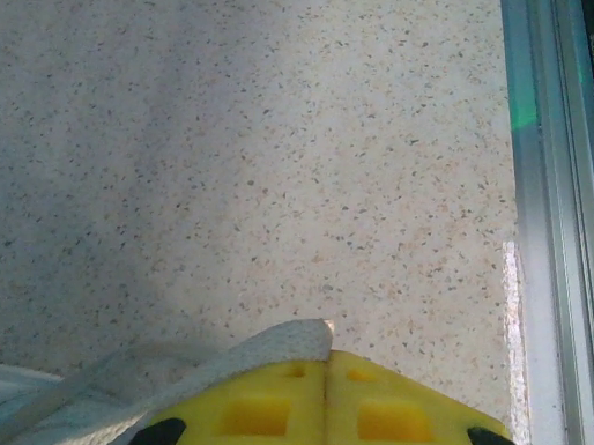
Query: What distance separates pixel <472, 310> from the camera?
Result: It's 22.9 cm away.
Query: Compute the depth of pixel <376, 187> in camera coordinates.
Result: Close to 25.9 cm.
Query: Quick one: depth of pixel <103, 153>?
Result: It's about 28.4 cm away.
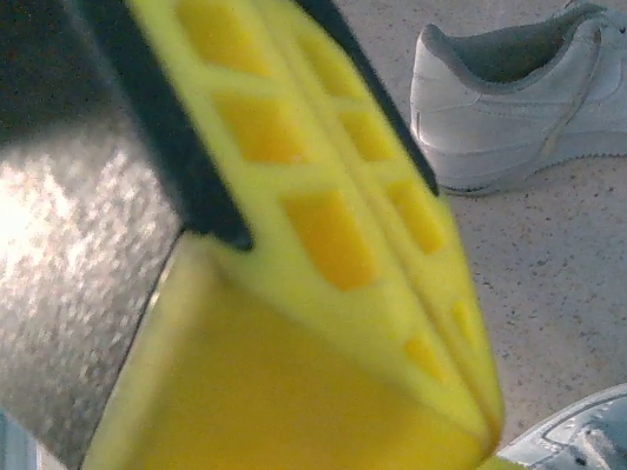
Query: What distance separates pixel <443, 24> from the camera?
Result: It's 50.5 cm away.
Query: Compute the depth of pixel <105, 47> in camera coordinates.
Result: Close to 3.6 cm.
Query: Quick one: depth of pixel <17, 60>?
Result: It's about 4.0 cm away.
